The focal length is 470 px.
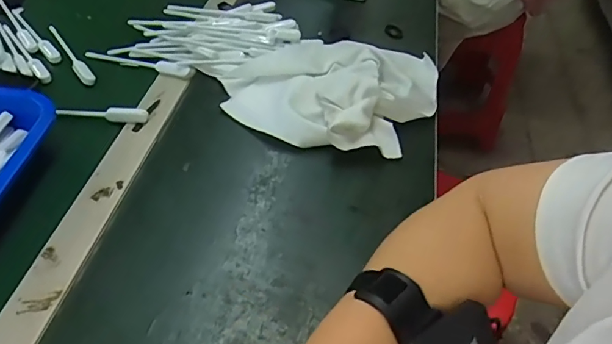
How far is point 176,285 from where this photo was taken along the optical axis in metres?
0.40

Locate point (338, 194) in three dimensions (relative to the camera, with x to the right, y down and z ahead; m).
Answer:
(0.032, 0.022, 0.465)

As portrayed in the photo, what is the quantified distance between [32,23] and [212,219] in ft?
1.38

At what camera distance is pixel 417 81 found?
56.8cm

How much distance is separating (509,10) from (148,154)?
1001 mm

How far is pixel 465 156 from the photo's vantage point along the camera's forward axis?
1592mm

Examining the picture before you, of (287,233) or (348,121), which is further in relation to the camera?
(348,121)

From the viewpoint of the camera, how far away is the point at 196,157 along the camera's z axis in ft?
1.61

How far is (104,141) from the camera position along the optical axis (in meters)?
0.52

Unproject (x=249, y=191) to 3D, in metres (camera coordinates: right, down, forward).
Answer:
(-0.056, 0.019, 0.468)

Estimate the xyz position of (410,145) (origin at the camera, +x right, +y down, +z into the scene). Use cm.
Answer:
(11.4, -2.9, 51.3)

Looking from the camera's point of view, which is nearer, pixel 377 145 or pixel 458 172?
pixel 377 145

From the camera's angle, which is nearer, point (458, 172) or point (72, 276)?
point (72, 276)

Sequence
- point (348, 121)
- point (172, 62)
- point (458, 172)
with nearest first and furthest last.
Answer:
point (348, 121) < point (172, 62) < point (458, 172)

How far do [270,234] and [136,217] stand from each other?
12.5cm

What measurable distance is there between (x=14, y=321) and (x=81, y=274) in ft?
0.18

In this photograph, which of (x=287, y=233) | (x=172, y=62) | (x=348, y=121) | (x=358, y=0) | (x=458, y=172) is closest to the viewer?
(x=287, y=233)

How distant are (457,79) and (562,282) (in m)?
1.40

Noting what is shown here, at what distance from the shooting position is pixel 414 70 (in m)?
0.59

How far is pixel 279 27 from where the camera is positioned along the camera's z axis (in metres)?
0.61

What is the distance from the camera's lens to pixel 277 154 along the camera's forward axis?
501mm

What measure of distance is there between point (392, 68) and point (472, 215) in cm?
27.4

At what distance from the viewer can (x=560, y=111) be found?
1.60m
